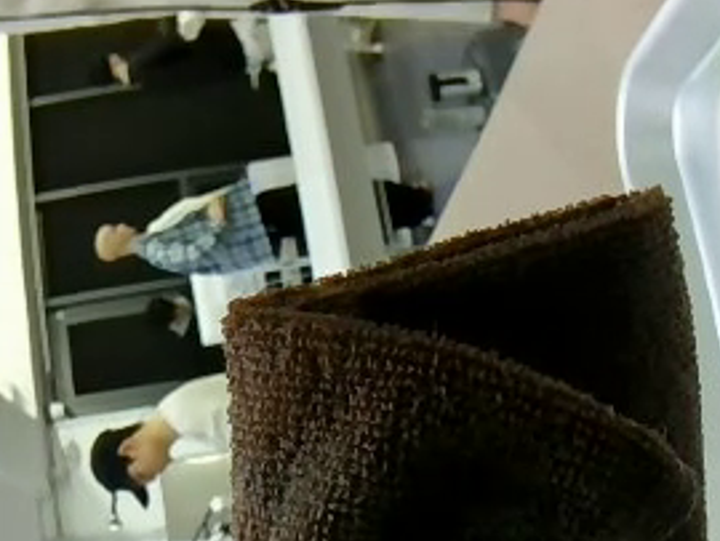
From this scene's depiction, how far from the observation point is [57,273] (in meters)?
5.807

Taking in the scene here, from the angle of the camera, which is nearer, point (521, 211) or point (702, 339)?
point (702, 339)

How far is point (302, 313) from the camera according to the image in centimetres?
12.5

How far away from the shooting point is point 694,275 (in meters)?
0.459

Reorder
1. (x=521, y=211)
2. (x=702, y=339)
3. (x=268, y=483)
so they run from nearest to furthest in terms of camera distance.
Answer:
1. (x=268, y=483)
2. (x=702, y=339)
3. (x=521, y=211)

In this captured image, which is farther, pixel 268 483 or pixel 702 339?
pixel 702 339

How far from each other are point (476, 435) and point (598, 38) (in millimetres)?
490

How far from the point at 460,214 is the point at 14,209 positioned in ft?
16.297

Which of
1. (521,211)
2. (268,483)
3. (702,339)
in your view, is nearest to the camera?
(268,483)

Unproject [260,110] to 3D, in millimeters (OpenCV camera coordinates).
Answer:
(-600, -992, 5935)

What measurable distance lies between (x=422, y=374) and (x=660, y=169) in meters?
0.393

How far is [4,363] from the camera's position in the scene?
530.7cm

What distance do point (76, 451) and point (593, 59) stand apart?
5625mm

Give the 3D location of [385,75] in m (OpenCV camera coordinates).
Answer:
(0.094, -0.688, 3.400)

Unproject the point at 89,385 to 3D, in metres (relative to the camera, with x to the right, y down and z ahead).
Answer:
(-1.667, 0.684, 5.826)

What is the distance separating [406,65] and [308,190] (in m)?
1.182

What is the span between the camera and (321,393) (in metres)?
0.123

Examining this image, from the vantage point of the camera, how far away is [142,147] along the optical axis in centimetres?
586.3

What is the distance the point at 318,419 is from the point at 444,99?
7.934 ft

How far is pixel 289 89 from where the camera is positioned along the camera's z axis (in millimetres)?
2333

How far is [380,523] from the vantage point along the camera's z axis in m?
0.120

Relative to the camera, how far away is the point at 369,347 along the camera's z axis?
0.121m
